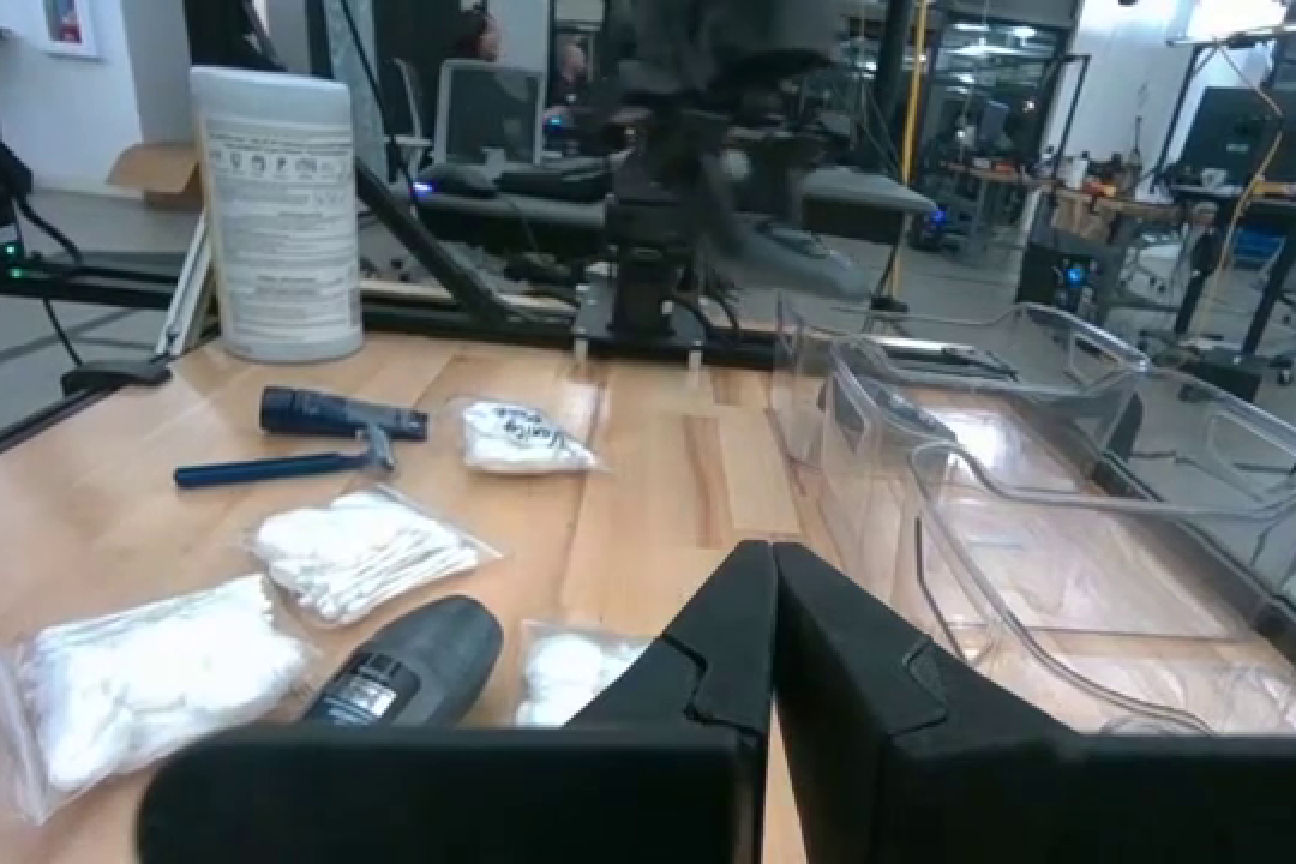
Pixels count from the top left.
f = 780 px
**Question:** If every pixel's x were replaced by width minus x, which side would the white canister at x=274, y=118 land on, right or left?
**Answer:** Right

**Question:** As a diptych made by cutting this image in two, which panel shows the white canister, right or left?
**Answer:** Left

